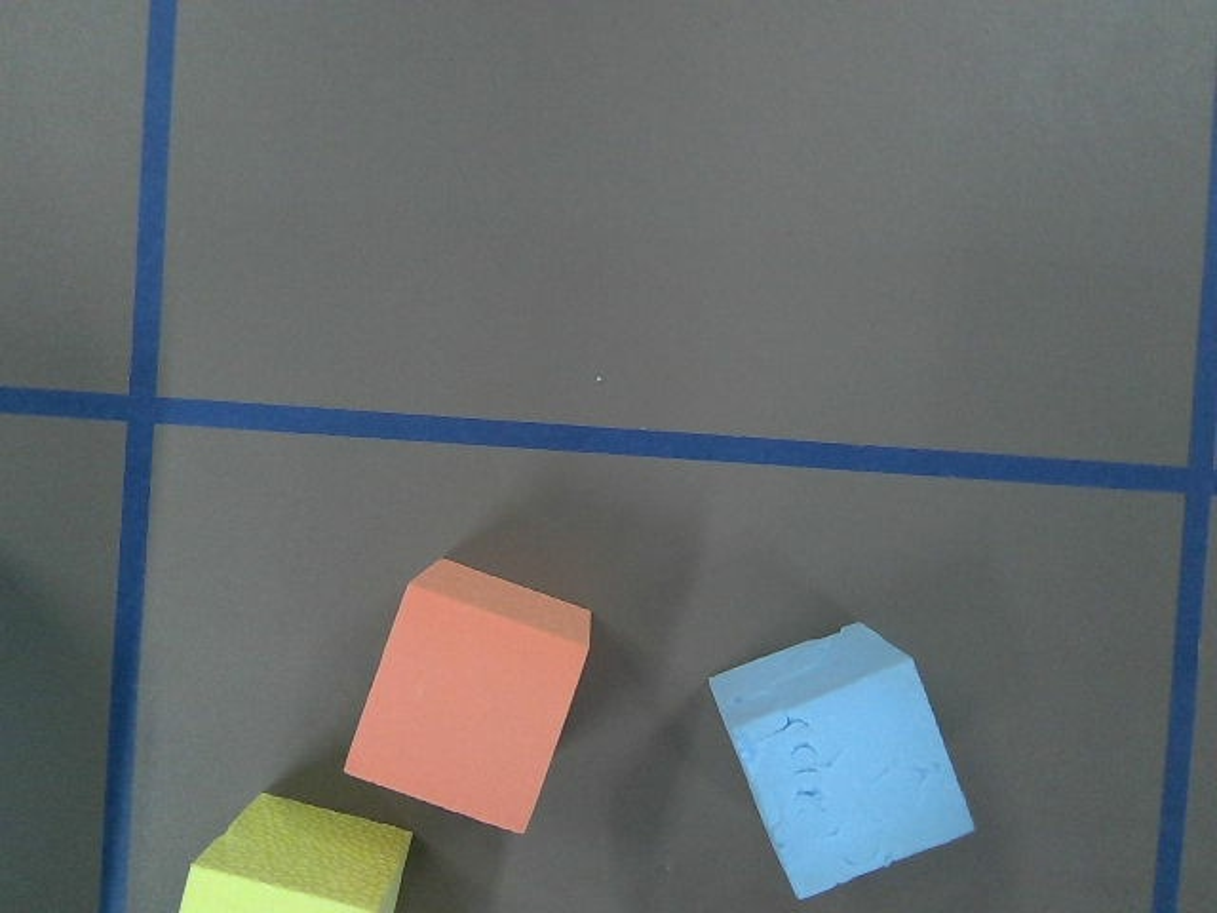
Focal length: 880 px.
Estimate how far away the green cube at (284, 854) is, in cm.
29.3
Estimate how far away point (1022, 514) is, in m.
0.336
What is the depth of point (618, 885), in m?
0.336
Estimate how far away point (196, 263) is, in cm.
32.6
